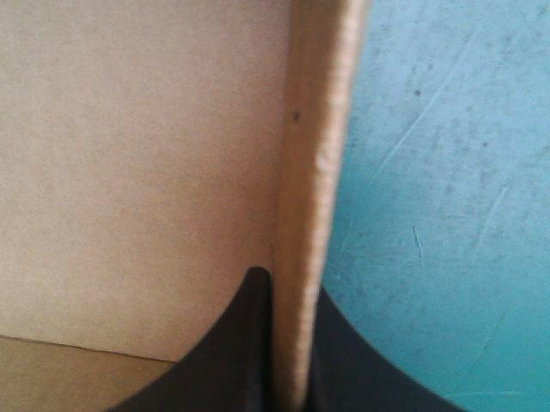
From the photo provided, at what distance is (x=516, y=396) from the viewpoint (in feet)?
0.571

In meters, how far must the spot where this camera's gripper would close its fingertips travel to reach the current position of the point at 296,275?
0.016

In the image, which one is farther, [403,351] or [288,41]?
[403,351]

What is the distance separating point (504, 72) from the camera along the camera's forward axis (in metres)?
0.146

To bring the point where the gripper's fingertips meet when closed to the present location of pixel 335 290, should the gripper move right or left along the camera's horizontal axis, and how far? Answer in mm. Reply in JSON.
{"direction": "right", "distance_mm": 23}

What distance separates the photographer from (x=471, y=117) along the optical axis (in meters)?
0.150

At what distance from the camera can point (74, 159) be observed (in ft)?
0.535

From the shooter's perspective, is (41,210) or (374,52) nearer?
(374,52)

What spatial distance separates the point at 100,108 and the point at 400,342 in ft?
0.485

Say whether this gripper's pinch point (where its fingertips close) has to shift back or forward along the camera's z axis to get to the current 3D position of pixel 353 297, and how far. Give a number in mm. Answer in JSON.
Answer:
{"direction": "forward", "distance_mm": 46}

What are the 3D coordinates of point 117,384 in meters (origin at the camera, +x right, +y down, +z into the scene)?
(-0.062, 0.078, 0.168)

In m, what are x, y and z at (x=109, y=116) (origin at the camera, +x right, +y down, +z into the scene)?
(-0.061, -0.026, 0.159)

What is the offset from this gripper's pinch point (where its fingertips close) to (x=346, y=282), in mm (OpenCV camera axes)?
(27, 6, 45)

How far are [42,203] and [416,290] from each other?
0.491 feet

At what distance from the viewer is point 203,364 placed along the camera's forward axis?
0.073 m

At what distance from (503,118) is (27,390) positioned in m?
0.202

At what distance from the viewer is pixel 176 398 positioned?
0.061 metres

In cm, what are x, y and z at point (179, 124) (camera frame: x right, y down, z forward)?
(-3.5, -2.3, 15.8)

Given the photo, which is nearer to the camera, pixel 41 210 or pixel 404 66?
pixel 404 66

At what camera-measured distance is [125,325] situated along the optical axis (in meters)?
0.177

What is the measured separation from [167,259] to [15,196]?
0.209 feet

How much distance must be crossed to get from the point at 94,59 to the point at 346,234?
113 mm

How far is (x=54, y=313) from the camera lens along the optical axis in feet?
0.583

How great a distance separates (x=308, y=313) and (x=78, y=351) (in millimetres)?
132

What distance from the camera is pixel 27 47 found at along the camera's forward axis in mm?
154
